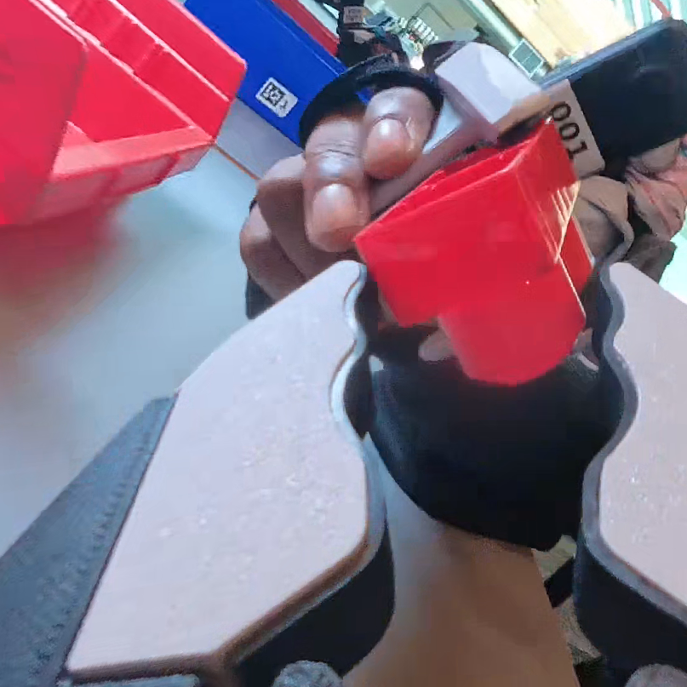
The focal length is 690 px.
Q: Do you think the surface at (320, 661) or the surface at (651, 128) is closer to the camera?
A: the surface at (320, 661)
Q: Which would the camera see as farther away: the surface at (619, 439) or the surface at (31, 172)?
A: the surface at (31, 172)
Q: Guess how far the surface at (552, 580) is from the lens.
A: 0.687 m
Q: Quick one: depth of the surface at (317, 469)?
A: 0.084 m
Q: How much distance lies between the surface at (195, 105) and the surface at (320, 661), point to point?
A: 0.440 m
Q: what depth is the surface at (195, 105) at
A: 0.463 m
Q: How far are the surface at (552, 580) and the surface at (31, 172) from each other?
A: 0.606 m
